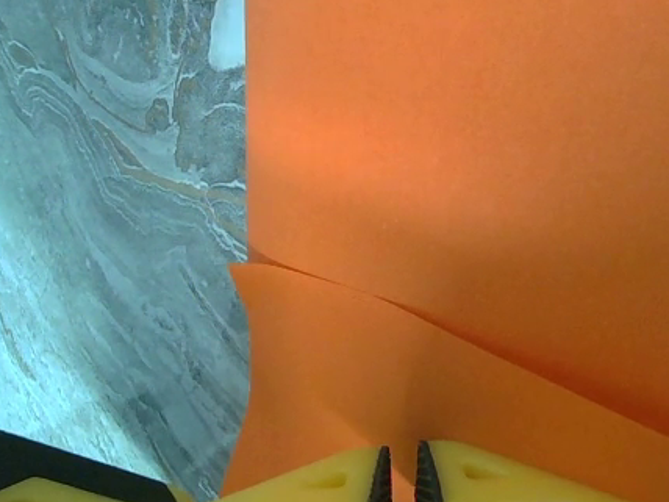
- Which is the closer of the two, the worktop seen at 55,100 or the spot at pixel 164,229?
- It's the spot at pixel 164,229.
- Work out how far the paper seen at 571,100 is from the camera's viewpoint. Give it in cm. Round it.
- Somewhere near 7 cm.
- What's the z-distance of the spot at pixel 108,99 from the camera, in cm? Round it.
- Estimated at 14 cm.
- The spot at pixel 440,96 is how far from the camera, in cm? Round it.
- About 8 cm.
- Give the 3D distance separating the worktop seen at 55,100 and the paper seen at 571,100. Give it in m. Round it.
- My estimate is 0.14 m.
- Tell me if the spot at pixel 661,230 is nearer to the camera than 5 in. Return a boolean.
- true
